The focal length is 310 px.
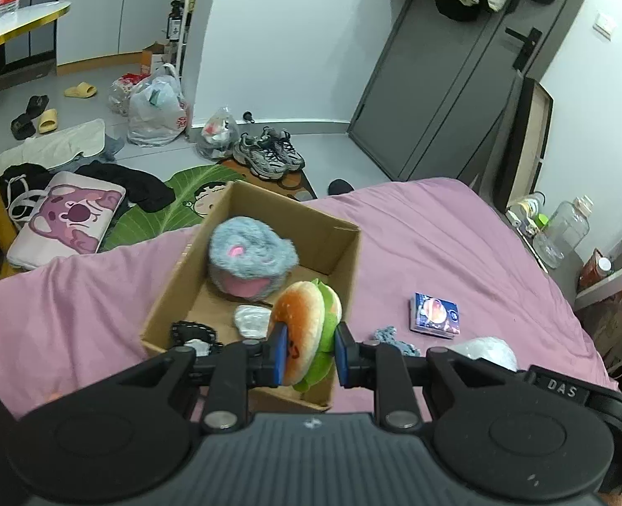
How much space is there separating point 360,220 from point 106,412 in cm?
44.2

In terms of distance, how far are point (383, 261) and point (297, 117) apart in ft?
3.966

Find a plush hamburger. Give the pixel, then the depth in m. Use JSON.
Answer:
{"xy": [307, 331], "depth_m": 0.128}

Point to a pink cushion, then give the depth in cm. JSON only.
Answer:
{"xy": [70, 219], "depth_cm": 67.3}

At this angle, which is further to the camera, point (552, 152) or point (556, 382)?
point (552, 152)

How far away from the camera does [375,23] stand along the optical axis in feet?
3.731

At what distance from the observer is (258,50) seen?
1.030 m

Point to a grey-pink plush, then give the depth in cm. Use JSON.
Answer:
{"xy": [249, 259], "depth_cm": 29.9}

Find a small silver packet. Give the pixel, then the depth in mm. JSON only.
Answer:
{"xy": [251, 321], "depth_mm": 286}

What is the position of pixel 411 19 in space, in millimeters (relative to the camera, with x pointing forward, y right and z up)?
(1100, 477, 1108)

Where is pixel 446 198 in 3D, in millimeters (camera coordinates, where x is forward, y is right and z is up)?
(598, 284, 113)

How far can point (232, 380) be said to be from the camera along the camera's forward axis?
76 mm

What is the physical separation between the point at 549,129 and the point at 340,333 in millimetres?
1186

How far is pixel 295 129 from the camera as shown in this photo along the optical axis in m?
1.458

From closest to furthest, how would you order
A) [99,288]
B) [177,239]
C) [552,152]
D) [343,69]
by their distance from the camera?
1. [99,288]
2. [177,239]
3. [552,152]
4. [343,69]

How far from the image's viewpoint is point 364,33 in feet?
3.827

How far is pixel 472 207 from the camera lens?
614 millimetres

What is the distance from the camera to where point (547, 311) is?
0.484m

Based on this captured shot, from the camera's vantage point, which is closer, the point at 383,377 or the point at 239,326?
the point at 383,377

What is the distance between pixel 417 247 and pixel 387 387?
426 mm

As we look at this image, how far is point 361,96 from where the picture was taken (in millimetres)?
1497

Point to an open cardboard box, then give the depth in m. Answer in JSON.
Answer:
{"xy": [348, 261], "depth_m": 0.317}
